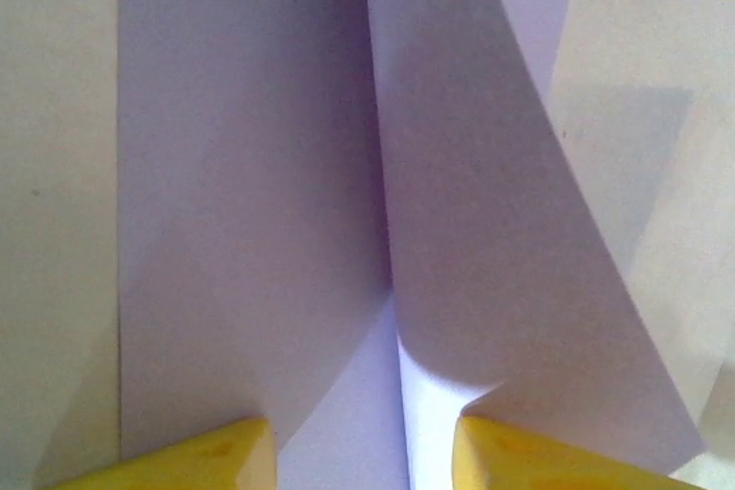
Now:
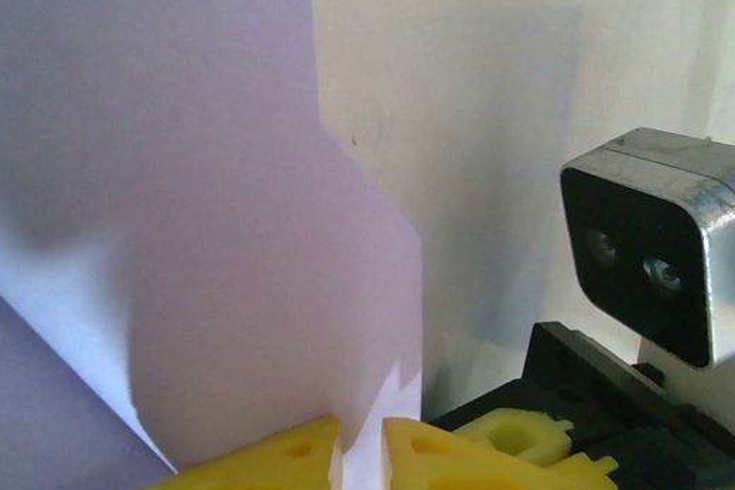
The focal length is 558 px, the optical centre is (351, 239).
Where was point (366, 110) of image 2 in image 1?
[576, 107]
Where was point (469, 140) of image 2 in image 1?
[627, 161]
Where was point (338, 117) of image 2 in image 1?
[560, 106]
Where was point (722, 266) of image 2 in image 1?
out of view
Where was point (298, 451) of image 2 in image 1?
on the gripper
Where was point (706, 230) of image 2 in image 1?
out of view
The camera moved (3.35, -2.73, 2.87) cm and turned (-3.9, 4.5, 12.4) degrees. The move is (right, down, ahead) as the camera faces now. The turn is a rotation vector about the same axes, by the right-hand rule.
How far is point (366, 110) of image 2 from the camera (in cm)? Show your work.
Same point in image 1: (576, 107)
Lens distortion: small
Corrected for the turn = (576, 107) rotated by (3.9, -4.5, -12.4) degrees = (494, 30)
Parallax in x = 494 - 366 = 128 px
Pixels from centre = 494 - 351 = 143 px
Depth = (focal length × move right - pixels from centre × move ahead) / parallax = (558 × 3.35 - 143 × 2.87) / 128 = (1869.3 - 410.41) / 128 = 1458.89 / 128 = 11.4 cm
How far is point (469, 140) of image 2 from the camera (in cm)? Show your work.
Same point in image 1: (627, 161)
Lens distortion: small
Corrected for the turn = (627, 161) rotated by (3.9, -4.5, -12.4) degrees = (552, 73)
Parallax in x = 552 - 469 = 83 px
Pixels from centre = 552 - 351 = 201 px
Depth = (focal length × move right - pixels from centre × move ahead) / parallax = (558 × 3.35 - 201 × 2.87) / 83 = (1869.3 - 576.87) / 83 = 1292.43 / 83 = 15.6 cm
